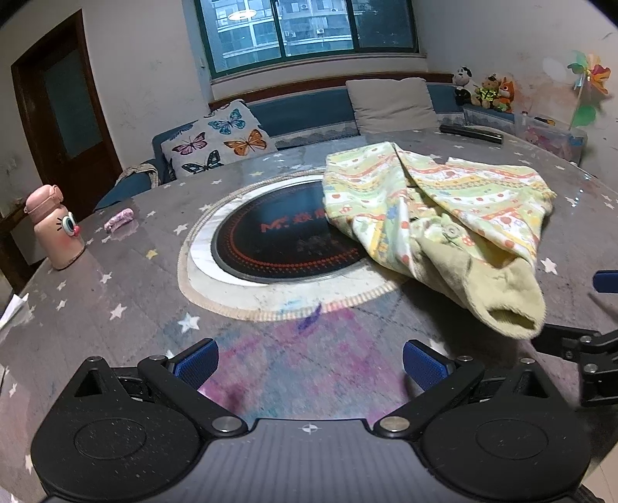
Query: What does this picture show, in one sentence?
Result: A robot gripper is in front of a star-patterned table with a patterned garment, a pink bottle and a dark panel on it, with a sofa, cushions and a window behind.
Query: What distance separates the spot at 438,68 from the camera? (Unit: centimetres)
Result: 198.3 cm
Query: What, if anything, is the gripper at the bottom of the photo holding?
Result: The gripper is not holding anything.
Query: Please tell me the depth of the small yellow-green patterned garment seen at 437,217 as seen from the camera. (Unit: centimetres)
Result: 25.7 cm
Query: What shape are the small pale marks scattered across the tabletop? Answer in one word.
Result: Stars
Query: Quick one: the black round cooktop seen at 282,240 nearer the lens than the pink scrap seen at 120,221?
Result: Yes
